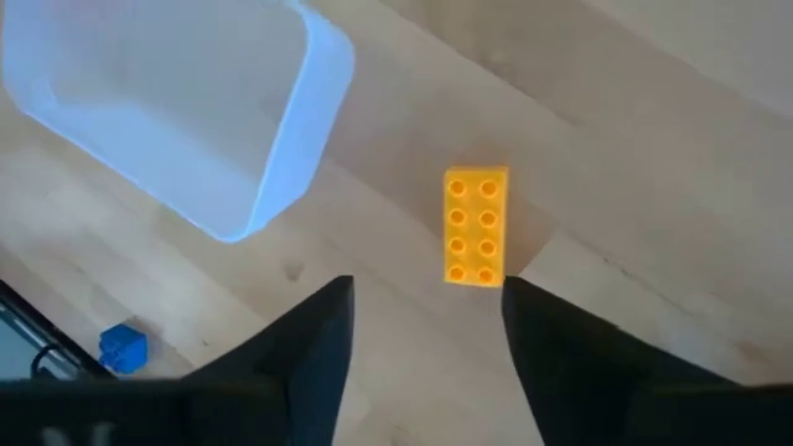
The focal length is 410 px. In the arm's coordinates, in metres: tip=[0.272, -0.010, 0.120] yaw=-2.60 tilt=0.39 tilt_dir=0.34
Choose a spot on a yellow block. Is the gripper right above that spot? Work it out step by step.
Yellow block: pixel (475, 185)
Going straight down, the gripper lands at: (499, 200)
Gap right in the picture ≈ -0.013 m
Gap up in the picture ≈ 0.007 m
Picture right, in the arm's axes = (cos(yaw), sin(yaw)) = (cos(-2.60), sin(-2.60)) = (-0.857, -0.516)
Picture up, in the arm's axes = (-sin(yaw), cos(yaw)) = (0.516, -0.857)
Move = gap right * picture right + gap up * picture up = -0.013 * (-0.857, -0.516) + 0.007 * (0.516, -0.857) = (0.015, 0.001) m
New position = tip + move = (0.272, -0.010) + (0.015, 0.001) = (0.287, -0.009) m
Distance to move = sqrt(0.015^2 + 0.001^2) = 0.015 m
Lined up (within 0.02 m)? 0.015 < 0.02, so yes
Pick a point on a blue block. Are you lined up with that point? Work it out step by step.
Blue block: pixel (122, 341)
Going straight down, the gripper lands at: (499, 200)
Gap right in the picture ≈ -0.318 m
Gap up in the picture ≈ -0.153 m
Picture right, in the arm's axes = (cos(yaw), sin(yaw)) = (cos(-2.60), sin(-2.60)) = (-0.857, -0.516)
Picture up, in the arm's axes = (-sin(yaw), cos(yaw)) = (0.516, -0.857)
Move = gap right * picture right + gap up * picture up = -0.318 * (-0.857, -0.516) + (-0.153) * (0.516, -0.857) = (0.194, 0.295) m
New position = tip + move = (0.272, -0.010) + (0.194, 0.295) = (0.466, 0.285) m
Distance to move = sqrt(0.194^2 + 0.295^2) = 0.353 m
Lined up (within 0.02 m)? 0.353 >= 0.02, so no
